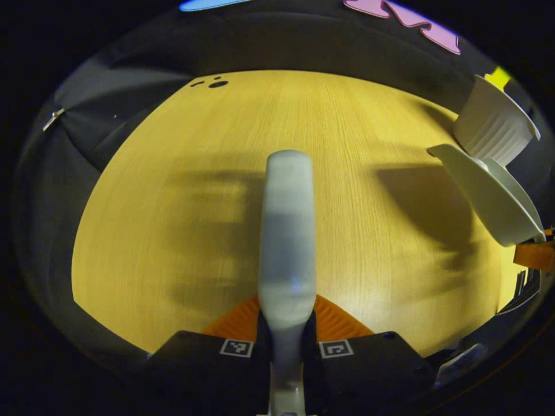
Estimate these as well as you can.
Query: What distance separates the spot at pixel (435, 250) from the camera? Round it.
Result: 15 centimeters.
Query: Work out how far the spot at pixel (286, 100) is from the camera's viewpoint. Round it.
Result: 26 centimeters.
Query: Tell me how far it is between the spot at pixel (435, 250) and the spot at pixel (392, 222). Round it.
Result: 7 centimeters.
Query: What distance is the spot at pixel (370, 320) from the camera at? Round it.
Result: 12 centimeters.
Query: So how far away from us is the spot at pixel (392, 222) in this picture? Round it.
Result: 17 centimeters.
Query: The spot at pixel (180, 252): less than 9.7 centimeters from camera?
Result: No.
